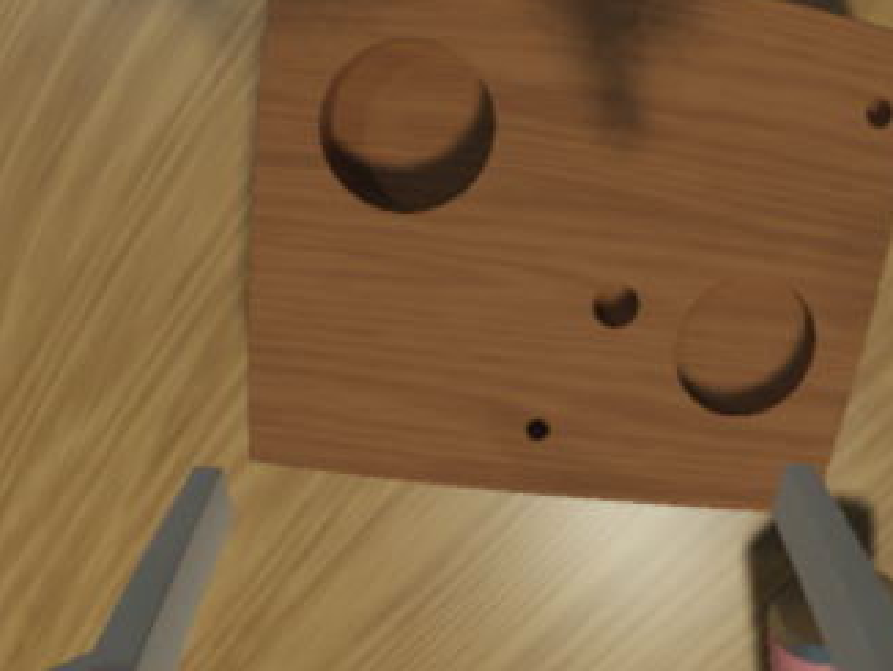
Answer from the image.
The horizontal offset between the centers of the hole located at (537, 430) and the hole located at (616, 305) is 0.039 m.
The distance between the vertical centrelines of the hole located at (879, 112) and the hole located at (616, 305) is 0.084 m.
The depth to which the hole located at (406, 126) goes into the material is 0.015 m.
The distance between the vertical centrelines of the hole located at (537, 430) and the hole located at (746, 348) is 0.059 m.
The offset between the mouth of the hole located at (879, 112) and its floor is 0.006 m.
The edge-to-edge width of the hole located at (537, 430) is 0.006 m.
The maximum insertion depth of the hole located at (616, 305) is 0.007 m.
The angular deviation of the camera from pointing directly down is 19 deg.
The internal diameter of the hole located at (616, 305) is 0.012 m.
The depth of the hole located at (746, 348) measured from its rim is 0.007 m.
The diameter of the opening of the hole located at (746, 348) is 0.039 m.
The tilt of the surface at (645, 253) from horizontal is 0 deg.
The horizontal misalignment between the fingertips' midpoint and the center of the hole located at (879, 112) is 0.112 m.
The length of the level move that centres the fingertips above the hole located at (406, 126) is 0.056 m.
